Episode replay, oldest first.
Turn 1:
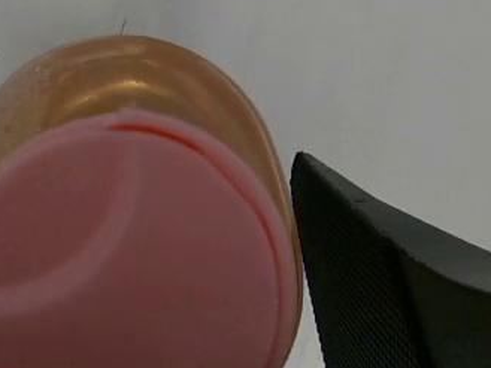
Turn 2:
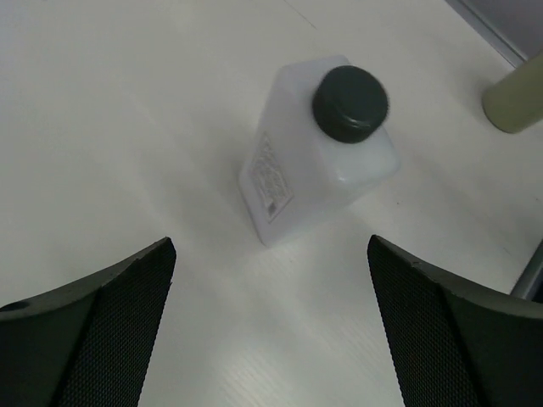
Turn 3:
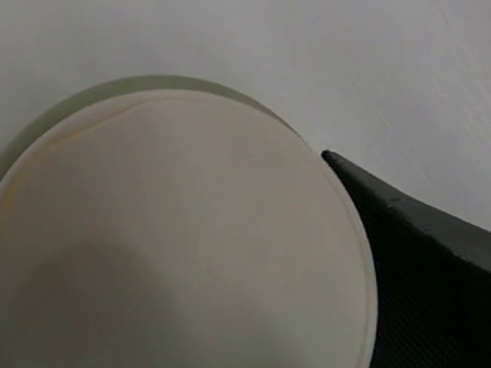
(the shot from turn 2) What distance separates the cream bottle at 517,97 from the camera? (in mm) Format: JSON {"answer_mm": 387}
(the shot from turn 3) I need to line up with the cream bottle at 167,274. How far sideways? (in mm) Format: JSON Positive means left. {"left_mm": -2}
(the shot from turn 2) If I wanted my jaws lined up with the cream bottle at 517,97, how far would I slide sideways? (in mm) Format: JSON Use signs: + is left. {"left_mm": -289}
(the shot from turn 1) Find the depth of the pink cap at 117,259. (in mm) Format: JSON {"answer_mm": 72}
